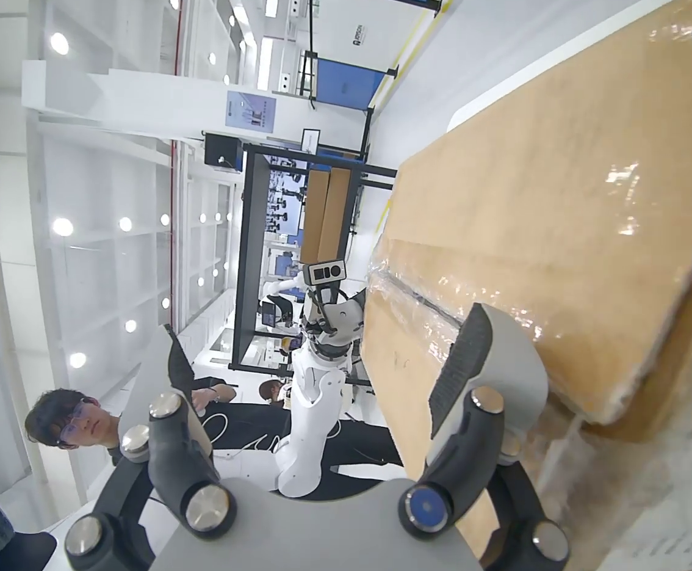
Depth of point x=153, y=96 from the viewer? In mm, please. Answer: 3771 millimeters
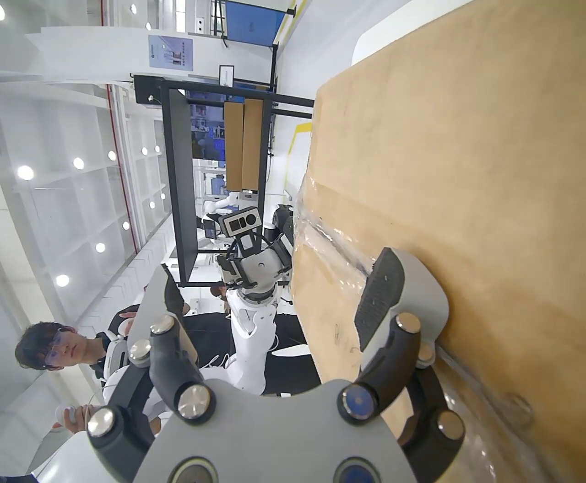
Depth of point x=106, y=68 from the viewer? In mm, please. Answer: 3085 millimeters
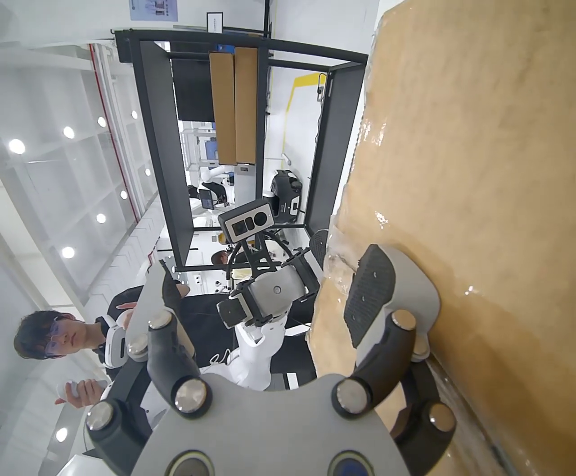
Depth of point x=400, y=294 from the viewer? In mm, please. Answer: 75 millimeters
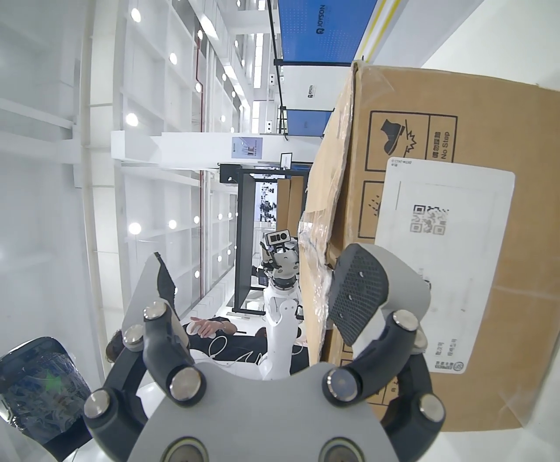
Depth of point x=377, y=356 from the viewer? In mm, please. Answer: 61 millimeters
